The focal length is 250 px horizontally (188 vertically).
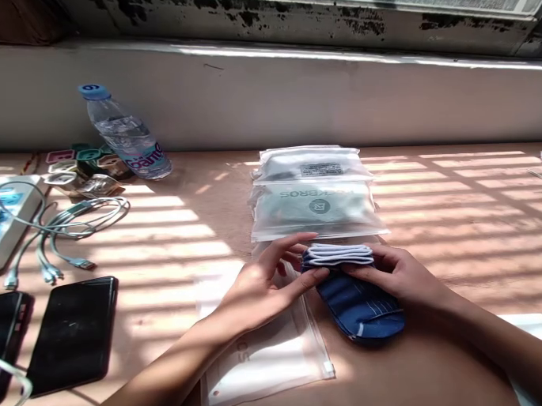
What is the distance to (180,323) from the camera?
323 millimetres

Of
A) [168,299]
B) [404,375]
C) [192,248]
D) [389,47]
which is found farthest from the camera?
[389,47]

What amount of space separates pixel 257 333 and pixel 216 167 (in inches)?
16.52

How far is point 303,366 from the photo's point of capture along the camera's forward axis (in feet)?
0.857

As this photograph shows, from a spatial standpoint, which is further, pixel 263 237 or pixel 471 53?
pixel 471 53

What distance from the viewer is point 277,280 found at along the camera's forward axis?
0.326 metres

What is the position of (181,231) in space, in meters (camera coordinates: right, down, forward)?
(-0.141, 0.065, 0.442)

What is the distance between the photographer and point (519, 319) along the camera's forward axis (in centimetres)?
24.8

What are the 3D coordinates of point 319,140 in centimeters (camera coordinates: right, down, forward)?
(11.8, -19.1, 58.5)

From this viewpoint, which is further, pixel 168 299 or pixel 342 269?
pixel 168 299

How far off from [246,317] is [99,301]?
213mm

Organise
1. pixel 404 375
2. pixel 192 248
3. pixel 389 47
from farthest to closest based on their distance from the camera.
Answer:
pixel 389 47
pixel 192 248
pixel 404 375

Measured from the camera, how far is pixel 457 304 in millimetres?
221

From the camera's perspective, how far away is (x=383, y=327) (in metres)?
0.245

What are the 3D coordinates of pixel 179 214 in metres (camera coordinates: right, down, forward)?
(-0.152, 0.030, 0.473)

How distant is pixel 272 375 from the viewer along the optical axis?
25.8 centimetres

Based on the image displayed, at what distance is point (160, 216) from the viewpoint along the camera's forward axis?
475 mm

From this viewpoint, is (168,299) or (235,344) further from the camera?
(168,299)

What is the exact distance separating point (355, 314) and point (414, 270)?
9.6cm

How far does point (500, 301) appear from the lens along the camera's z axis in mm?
276

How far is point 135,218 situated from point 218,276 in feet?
0.693

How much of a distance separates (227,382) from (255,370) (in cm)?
3.1

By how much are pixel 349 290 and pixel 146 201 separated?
41.4 cm
